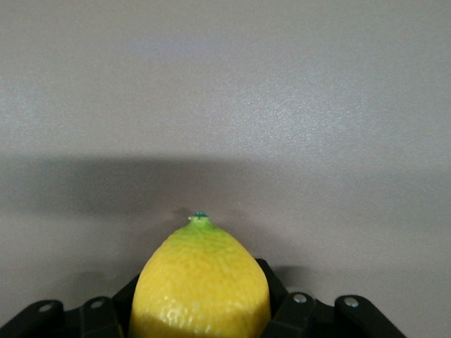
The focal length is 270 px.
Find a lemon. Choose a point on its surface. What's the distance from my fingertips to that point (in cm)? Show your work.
Where the fingertips would meet: pixel (209, 269), depth ≈ 16.4 cm
Lemon: pixel (202, 286), depth ≈ 9.9 cm
Ahead = object depth - fingertip depth = 9.9 - 16.4 = -6.5 cm
Right of the fingertips ≈ 0.2 cm
Down from the fingertips ≈ -1.7 cm
Total distance = √(ahead² + right² + down²) = √((-6.5)² + 0.2² + (-1.7)²) = 6.7 cm
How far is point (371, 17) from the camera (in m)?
0.142
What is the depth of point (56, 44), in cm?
14.1
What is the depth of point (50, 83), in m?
0.142
